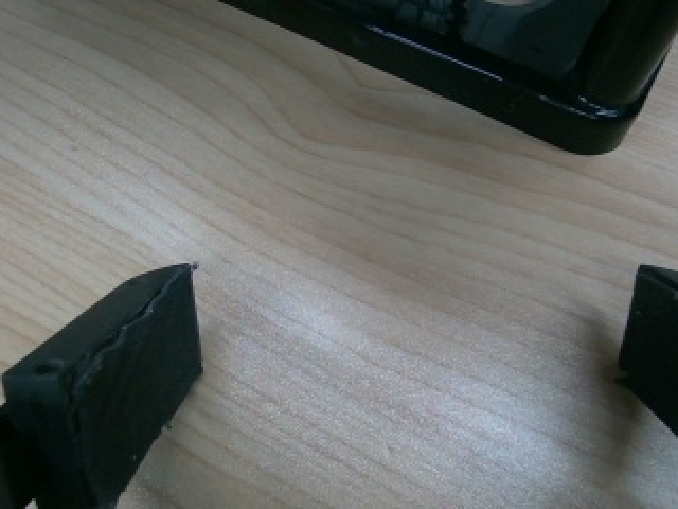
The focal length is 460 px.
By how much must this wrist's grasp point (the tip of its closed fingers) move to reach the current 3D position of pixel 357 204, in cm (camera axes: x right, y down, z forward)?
(-1.2, -2.1, 0.4)

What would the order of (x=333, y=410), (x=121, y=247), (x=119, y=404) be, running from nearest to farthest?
(x=119, y=404) < (x=333, y=410) < (x=121, y=247)

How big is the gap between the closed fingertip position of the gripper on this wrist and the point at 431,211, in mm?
20

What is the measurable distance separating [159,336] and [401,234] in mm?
59

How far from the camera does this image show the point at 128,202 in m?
0.119

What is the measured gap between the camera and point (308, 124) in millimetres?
128

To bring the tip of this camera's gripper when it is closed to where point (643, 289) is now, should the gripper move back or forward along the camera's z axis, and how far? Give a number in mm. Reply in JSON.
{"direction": "back", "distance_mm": 34}

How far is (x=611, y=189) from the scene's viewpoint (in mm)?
113

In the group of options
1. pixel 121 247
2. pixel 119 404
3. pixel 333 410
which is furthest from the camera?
pixel 121 247

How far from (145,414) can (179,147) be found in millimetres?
77

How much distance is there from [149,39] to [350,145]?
7.6 cm

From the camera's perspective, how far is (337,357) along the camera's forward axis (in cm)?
9.8

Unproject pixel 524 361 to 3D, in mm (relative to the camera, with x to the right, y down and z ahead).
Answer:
(39, 23, 95)

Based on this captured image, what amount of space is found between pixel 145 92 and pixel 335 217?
0.071m

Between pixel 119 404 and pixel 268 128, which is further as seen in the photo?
pixel 268 128

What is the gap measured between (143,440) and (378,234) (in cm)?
6.5

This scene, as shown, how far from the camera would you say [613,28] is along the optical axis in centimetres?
9.7

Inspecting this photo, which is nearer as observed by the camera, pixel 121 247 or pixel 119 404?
pixel 119 404

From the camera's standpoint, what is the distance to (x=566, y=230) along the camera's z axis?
0.108 m

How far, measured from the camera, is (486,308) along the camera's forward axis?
3.97 inches

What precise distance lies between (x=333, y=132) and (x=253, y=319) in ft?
0.183

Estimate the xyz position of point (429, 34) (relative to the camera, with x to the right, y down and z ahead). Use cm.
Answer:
(2.5, -6.0, 12.5)

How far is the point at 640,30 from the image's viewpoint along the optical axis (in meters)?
0.094

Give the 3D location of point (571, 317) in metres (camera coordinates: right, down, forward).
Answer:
(0.051, 0.014, 0.098)

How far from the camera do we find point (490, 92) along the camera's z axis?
12.0 centimetres

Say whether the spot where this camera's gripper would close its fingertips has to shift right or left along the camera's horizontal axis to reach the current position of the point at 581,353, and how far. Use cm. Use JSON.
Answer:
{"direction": "right", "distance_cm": 3.5}

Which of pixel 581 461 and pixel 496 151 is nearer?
pixel 581 461
